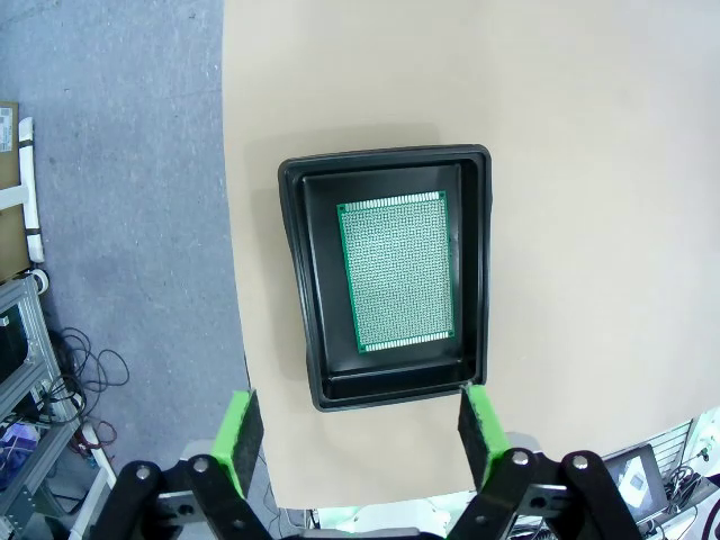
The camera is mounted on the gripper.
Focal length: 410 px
I need to know which of the surface at (96, 170) and the surface at (359, 216) is farther from the camera.

The surface at (96, 170).

Looking from the camera, how much further away is the surface at (52, 324) than the surface at (690, 440)? Spell it out.

Fifty-two centimetres.

I need to know: is the surface at (451, 263) nearer the camera than the surface at (313, 28) is?

No.

